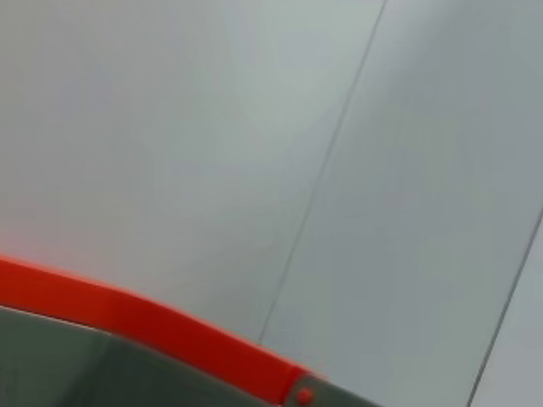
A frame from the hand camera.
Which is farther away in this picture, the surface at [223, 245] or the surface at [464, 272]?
The surface at [464, 272]
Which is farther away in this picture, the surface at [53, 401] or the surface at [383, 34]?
The surface at [383, 34]
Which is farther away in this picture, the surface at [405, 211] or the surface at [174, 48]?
The surface at [405, 211]
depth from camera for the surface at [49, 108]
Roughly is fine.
Approx. 21 inches
